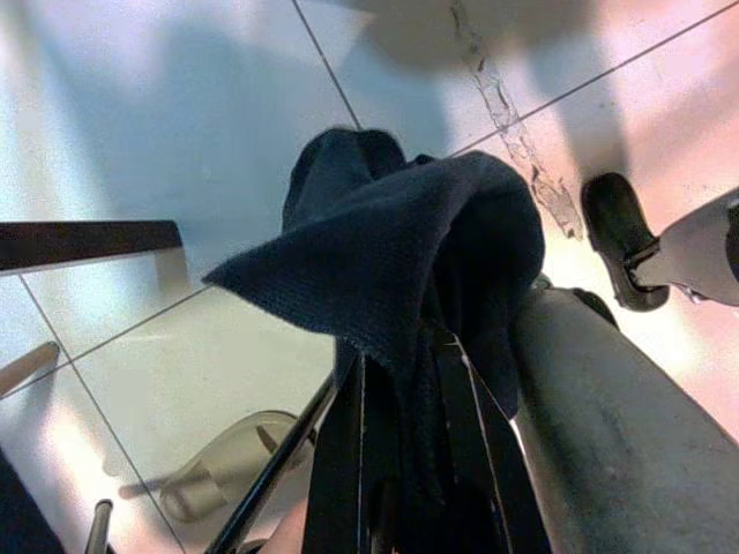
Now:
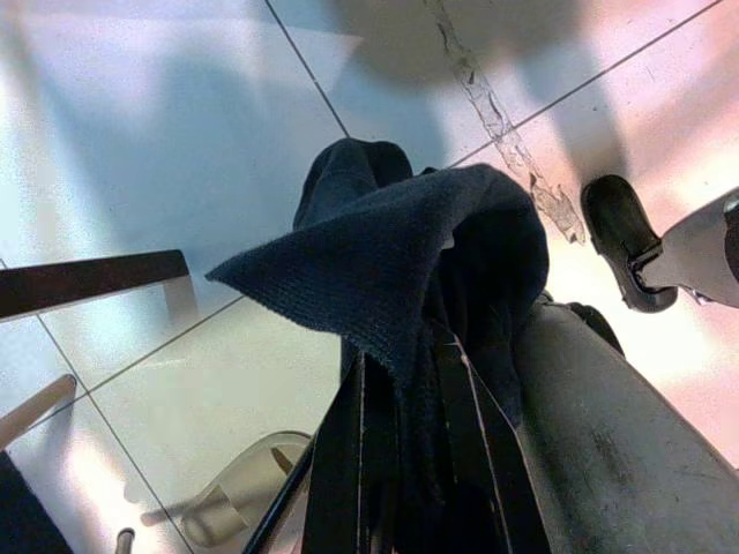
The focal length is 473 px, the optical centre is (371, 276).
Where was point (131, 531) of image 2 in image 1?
[109, 502]
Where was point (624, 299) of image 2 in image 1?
[616, 297]
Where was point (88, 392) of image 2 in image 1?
[71, 361]
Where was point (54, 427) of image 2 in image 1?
[34, 396]
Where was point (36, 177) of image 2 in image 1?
[27, 137]
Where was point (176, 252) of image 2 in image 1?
[169, 222]
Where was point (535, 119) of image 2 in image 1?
[541, 111]
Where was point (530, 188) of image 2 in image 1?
[532, 181]
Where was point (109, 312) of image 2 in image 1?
[96, 279]
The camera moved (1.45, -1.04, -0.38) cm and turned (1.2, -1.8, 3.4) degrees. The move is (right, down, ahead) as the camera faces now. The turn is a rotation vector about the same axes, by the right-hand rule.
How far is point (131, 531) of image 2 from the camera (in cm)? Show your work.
In image 1: (109, 502)
Lens distortion: small
Corrected for the turn = (109, 502) rotated by (-1.2, 1.8, -3.4) degrees = (139, 525)
Disparity in x = 139 - 131 = 8 px, too small to triangulate
Depth by eye: about 79.1 cm
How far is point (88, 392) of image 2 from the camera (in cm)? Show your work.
In image 1: (71, 361)
Lens distortion: small
Corrected for the turn = (71, 361) rotated by (-1.2, 1.8, -3.4) degrees = (96, 387)
Disparity in x = 96 - 88 = 8 px, too small to triangulate
Depth by eye: about 77.9 cm
